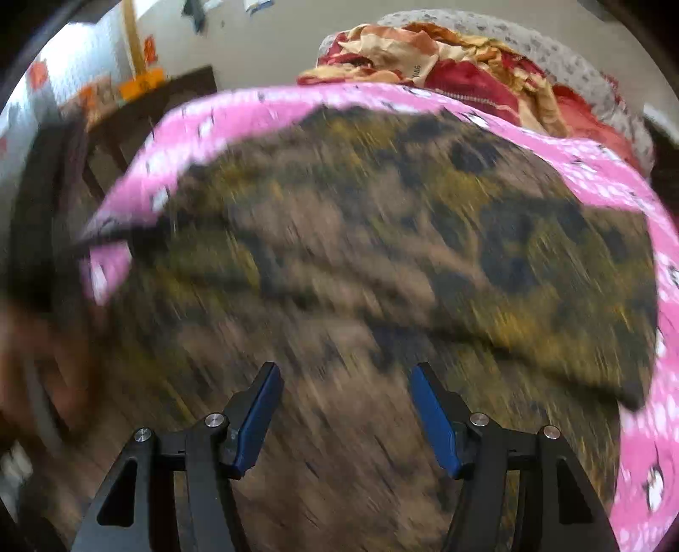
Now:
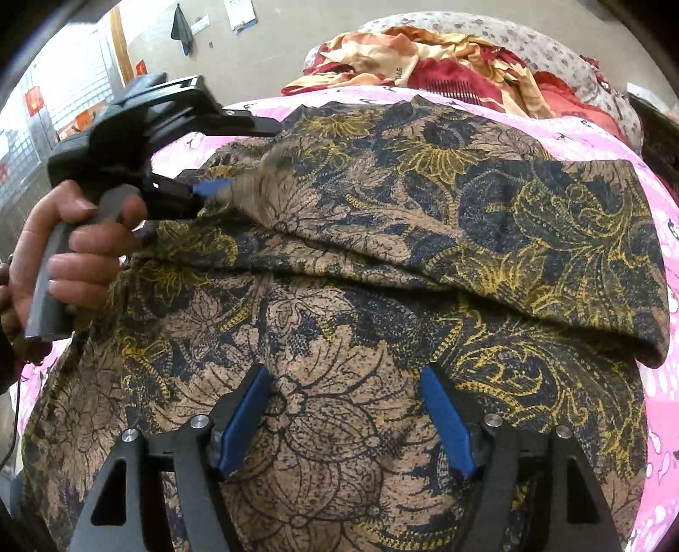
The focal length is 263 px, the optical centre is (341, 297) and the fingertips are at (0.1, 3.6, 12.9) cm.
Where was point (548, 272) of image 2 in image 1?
[554, 322]
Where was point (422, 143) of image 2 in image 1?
[447, 166]
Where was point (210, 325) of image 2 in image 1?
[229, 343]
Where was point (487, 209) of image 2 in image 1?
[505, 248]
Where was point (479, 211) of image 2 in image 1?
[498, 249]
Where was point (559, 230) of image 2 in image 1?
[569, 278]
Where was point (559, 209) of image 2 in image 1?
[572, 255]
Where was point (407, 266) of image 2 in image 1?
[430, 306]
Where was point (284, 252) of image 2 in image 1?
[308, 279]
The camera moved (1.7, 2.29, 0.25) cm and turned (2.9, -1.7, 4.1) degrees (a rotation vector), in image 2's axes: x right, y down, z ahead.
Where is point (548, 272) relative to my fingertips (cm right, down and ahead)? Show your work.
Match in image 1: (554, 322)
Lens distortion: too large to triangulate
Depth ≈ 10.7 cm
Right of the camera ≈ 11.0 cm
Down from the camera ≈ -1.4 cm
From the fingertips = (right, down, depth) - fingertips = (11.0, -1.4, 10.7) - (0.1, 3.6, 12.9) = (10.9, -5.0, -2.2) cm
Would the fingertips close on that exact spot? no
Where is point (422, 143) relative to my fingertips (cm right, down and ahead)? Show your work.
Match in image 1: (447, 166)
Lens distortion: too large to triangulate
Depth ≈ 17.8 cm
Right of the camera ≈ 6.5 cm
Down from the camera ≈ -12.4 cm
From the fingertips = (right, down, depth) - fingertips = (6.5, -12.4, 17.8) - (0.1, 3.6, 12.9) = (6.4, -16.0, 4.9) cm
Would the fingertips close on that exact spot? no
